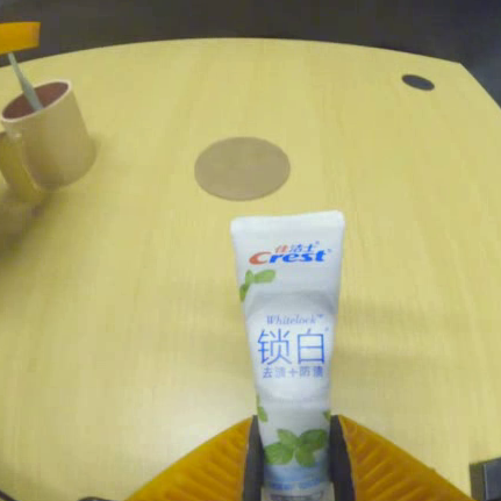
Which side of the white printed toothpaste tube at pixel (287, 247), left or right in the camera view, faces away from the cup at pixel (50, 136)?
Right.

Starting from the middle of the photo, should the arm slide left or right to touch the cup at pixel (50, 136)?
Left.

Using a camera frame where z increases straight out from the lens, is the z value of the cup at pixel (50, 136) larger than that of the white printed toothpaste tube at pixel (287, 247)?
Yes.

